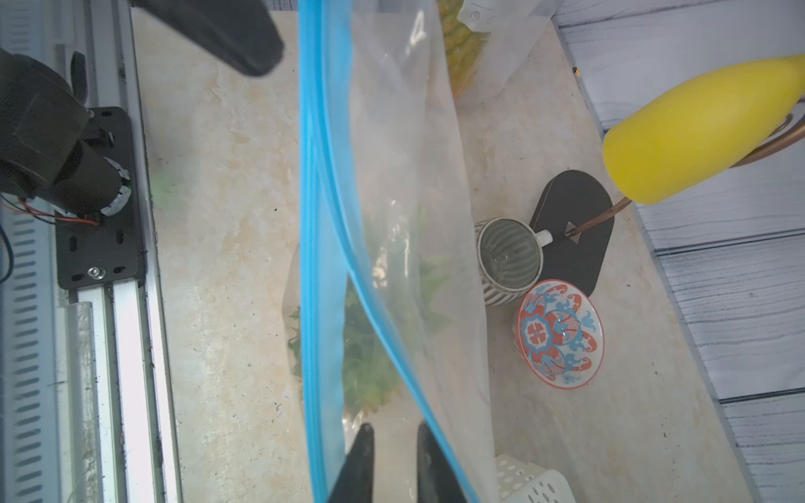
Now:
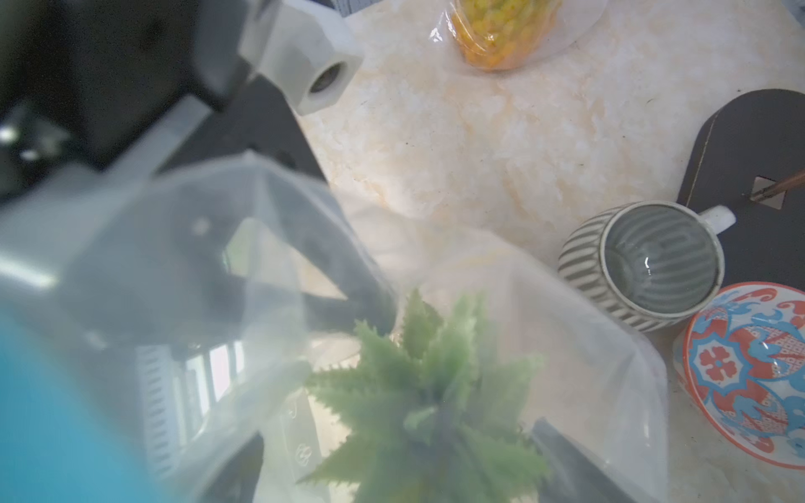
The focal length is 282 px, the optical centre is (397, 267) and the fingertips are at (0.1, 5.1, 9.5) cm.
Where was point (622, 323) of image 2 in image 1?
[486, 296]
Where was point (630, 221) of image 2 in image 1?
[498, 229]
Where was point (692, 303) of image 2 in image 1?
[524, 284]
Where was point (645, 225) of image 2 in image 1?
[507, 236]
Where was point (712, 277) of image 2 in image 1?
[536, 271]
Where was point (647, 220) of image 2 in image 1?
[508, 232]
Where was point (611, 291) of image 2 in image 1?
[481, 270]
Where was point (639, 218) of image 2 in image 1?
[504, 230]
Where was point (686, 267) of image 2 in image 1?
[525, 266]
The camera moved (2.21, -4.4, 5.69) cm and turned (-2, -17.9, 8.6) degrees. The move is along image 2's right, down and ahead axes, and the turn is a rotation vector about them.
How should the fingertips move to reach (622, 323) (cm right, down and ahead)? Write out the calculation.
Match in image 1: (486, 296)
Lens distortion: small
Corrected for the turn = (486, 296) rotated by (2, 17.9, -8.6) degrees = (600, 267)
Disparity in y = 267 - 323 = -56 px
Pixels from centre = 267 - 267 = 0 px
Depth = (focal length × move down - pixels from centre × move ahead) / disparity = (282 × (-4.4) - 0 × 5.69) / (-56) = (-1240.8 - 0) / (-56) = -1240.8 / (-56) = 22.2 cm
Right of the camera ≈ 17.8 cm
Down from the camera ≈ 4.1 cm
From the fingertips = (right, down, depth) - fingertips = (17.8, 4.1, 22.2) - (0.1, 5.1, 9.5) = (17.7, -1.0, 12.7) cm
If I closed now, would that point be between the fingertips? no
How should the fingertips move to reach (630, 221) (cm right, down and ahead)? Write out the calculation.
Match in image 1: (498, 229)
Lens distortion: small
Corrected for the turn = (498, 229) rotated by (2, 17.9, -8.6) degrees = (605, 186)
Disparity in y = 186 - 221 = -35 px
Pixels from centre = 186 - 267 = -81 px
Depth = (focal length × move down - pixels from centre × move ahead) / disparity = (282 × (-4.4) - (-81) × 5.69) / (-35) = (-1240.8 - (-460.89)) / (-35) = -779.91 / (-35) = 22.3 cm
Right of the camera ≈ 18.5 cm
Down from the camera ≈ -3.5 cm
From the fingertips = (right, down, depth) - fingertips = (18.5, -3.5, 22.3) - (0.1, 5.1, 9.5) = (18.4, -8.6, 12.8) cm
If I closed now, would that point be between the fingertips? no
